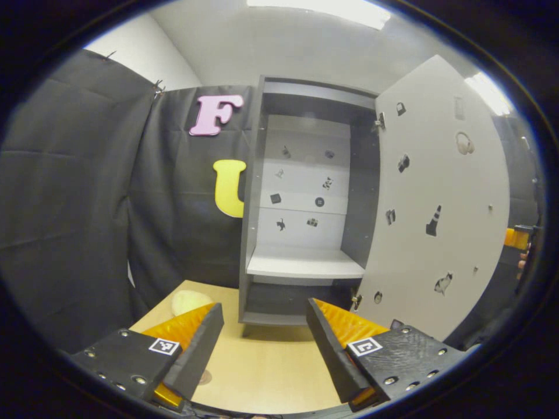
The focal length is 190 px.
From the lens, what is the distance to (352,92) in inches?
18.76

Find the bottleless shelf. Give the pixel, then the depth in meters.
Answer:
[304,265], 0.581 meters

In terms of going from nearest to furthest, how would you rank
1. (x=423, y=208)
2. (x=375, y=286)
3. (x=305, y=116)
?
(x=423, y=208)
(x=375, y=286)
(x=305, y=116)

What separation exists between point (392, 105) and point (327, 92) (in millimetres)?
218

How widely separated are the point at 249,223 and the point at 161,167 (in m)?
0.772

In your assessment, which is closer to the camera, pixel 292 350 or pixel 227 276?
pixel 292 350

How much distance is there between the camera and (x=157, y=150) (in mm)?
881

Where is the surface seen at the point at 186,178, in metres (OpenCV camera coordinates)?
(-0.516, -0.196, 0.931)

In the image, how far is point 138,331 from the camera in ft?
1.300

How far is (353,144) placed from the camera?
76.3 cm

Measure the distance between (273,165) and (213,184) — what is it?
0.359 metres

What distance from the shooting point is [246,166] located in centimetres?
96.6

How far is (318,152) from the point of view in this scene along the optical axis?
0.823 metres

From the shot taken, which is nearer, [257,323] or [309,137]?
[257,323]

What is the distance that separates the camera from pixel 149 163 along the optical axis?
2.852ft

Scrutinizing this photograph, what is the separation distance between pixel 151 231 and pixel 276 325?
910 mm

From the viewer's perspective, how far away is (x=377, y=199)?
1.741ft

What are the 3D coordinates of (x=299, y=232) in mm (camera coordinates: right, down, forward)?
(90, 119, 839)
